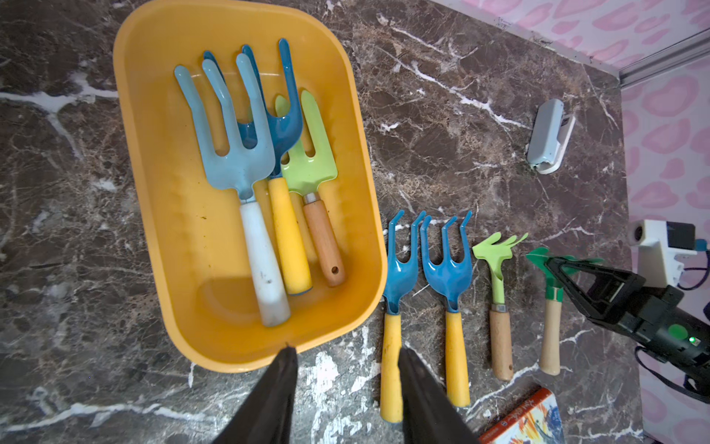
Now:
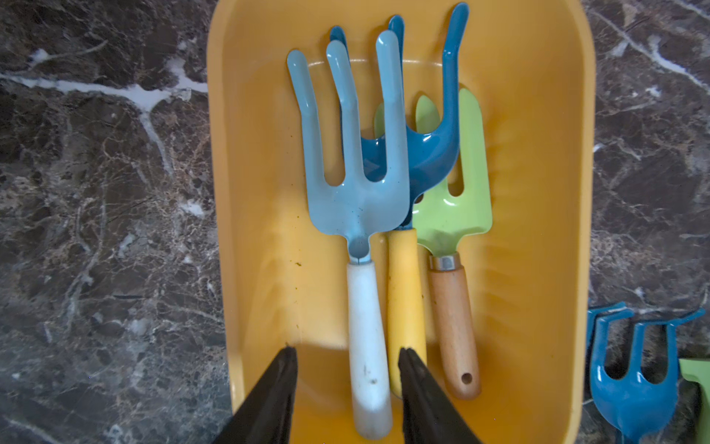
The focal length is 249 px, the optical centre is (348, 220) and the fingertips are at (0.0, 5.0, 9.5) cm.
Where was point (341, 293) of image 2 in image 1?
[240, 233]
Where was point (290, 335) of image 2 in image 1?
[204, 273]
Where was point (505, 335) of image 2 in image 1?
[354, 237]
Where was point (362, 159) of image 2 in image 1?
[240, 135]
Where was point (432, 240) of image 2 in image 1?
[301, 188]
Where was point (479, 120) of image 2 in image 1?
[317, 108]
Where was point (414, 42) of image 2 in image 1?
[266, 62]
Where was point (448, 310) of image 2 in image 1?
[315, 228]
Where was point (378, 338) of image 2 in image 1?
[268, 251]
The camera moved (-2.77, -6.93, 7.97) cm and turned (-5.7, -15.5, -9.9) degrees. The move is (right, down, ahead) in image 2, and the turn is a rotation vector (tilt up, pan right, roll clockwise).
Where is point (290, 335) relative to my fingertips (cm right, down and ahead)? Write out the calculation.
Same point in image 1: (204, 273)
Lens distortion: small
Without the rotation = (204, 273) rotated by (5.7, 15.5, 9.9) degrees = (280, 226)
Disparity in y = 226 − 335 = -109 px
Pixels from centre = 226 − 220 = 6 px
Depth = (focal length × move down − pixels from centre × move ahead) / disparity = (249 × (-6.93) − 6 × 7.97) / (-109) = (-1725.57 − 47.82) / (-109) = -1773.39 / (-109) = 16.3 cm
Right of the camera ≈ -3.8 cm
Down from the camera ≈ 7.0 cm
Offset = (right, down, depth) − fingertips = (-3.8, 7.0, 16.3) − (0.0, 5.0, 9.5) = (-3.8, 2.0, 6.8) cm
Between the fingers? no
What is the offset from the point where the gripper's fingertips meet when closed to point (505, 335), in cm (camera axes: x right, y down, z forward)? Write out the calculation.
Same point in image 1: (354, 237)
Lens distortion: small
Without the rotation = (354, 237) rotated by (5.7, 15.5, 9.9) degrees = (422, 219)
Disparity in y = 219 − 335 = -116 px
Pixels from centre = 219 − 220 = -1 px
Depth = (focal length × move down − pixels from centre × move ahead) / disparity = (249 × (-6.93) − (-1) × 7.97) / (-116) = (-1725.57 − (-7.97)) / (-116) = -1717.6 / (-116) = 14.8 cm
Right of the camera ≈ 9.4 cm
Down from the camera ≈ 6.4 cm
Offset = (right, down, depth) − fingertips = (9.4, 6.4, 14.8) − (0.0, 5.0, 9.5) = (9.4, 1.4, 5.3) cm
Between the fingers? no
